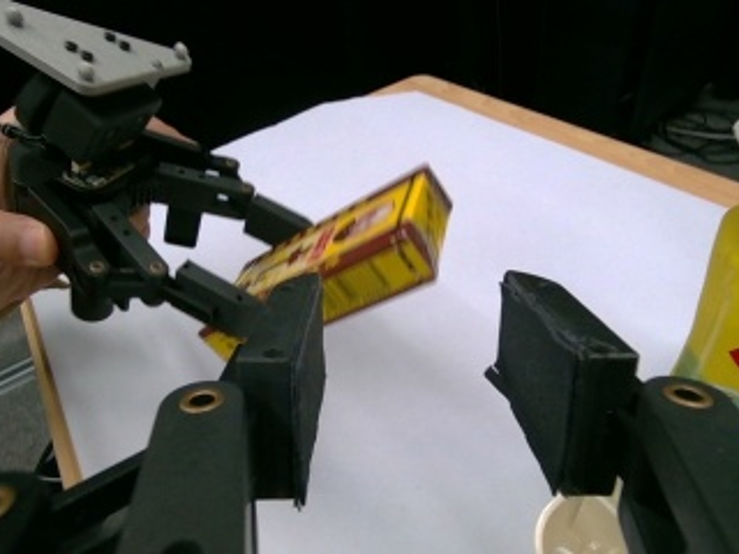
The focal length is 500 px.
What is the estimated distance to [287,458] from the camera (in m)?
0.075

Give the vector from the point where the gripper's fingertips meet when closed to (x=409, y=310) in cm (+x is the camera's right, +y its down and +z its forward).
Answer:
(2.1, 1.8, 26.1)

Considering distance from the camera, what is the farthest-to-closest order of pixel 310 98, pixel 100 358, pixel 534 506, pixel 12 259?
1. pixel 310 98
2. pixel 100 358
3. pixel 534 506
4. pixel 12 259

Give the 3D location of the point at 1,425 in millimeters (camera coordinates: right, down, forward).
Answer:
(-869, 352, 1175)

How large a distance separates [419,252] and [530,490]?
0.159m

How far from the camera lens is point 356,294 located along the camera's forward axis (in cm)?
20.3

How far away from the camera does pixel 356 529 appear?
0.855 feet

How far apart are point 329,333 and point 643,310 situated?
0.220 metres

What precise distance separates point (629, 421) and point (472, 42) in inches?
65.92

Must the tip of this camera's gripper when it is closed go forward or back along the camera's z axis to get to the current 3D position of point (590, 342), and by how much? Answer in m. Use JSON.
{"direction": "back", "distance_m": 0.038}

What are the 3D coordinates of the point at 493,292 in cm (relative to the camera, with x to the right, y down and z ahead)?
(9.3, 1.1, 37.8)

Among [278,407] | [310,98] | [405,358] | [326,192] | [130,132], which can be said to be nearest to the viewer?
[278,407]

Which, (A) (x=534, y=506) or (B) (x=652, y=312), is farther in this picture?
(B) (x=652, y=312)

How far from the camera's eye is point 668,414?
0.064 meters

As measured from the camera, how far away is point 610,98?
1.556 metres

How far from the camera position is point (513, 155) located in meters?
0.520

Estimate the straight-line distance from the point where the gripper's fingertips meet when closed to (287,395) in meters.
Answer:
0.046

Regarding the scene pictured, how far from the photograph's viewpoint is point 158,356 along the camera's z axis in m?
0.369

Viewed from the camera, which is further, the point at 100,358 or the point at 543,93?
the point at 543,93

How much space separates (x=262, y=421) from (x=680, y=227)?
43.1 cm

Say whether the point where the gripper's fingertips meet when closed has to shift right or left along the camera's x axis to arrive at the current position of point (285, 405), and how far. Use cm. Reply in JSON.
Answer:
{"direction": "left", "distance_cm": 2.1}

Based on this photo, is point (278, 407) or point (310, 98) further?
point (310, 98)

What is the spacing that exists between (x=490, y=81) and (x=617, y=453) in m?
1.697

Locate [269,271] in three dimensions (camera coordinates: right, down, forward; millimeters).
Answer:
(-48, -3, 241)

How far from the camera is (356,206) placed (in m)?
0.231

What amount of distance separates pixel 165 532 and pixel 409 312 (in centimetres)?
32.8

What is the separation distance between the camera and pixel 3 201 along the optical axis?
0.223 m
